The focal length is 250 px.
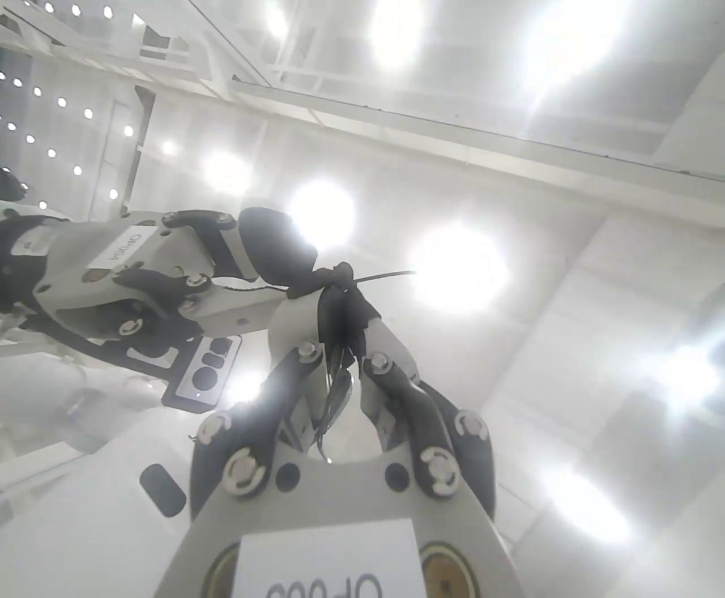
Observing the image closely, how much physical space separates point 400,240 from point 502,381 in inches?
108.55

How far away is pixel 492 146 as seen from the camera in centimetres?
317.8

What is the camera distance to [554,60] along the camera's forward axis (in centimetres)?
282.6

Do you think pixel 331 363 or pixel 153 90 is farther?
pixel 153 90

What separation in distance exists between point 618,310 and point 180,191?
746.7 centimetres

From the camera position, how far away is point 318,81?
171.47 inches

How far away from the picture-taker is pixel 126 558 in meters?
0.252

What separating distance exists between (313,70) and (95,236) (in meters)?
5.729

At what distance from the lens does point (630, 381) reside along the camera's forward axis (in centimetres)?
333.1

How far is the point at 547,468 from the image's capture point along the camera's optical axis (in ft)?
12.410

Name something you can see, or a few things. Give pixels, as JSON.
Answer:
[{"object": "black zip tie", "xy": [381, 277]}]

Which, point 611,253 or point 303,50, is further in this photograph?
point 303,50

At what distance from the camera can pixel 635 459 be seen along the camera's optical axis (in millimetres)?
3183

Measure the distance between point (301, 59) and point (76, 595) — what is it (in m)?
6.086

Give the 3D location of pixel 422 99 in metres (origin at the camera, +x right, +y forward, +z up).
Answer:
(1.052, 3.589, 2.804)

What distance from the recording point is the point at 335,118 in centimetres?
419.0

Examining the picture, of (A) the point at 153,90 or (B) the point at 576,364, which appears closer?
(B) the point at 576,364

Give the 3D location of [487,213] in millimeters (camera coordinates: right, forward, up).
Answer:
(2051, 3736, 1238)
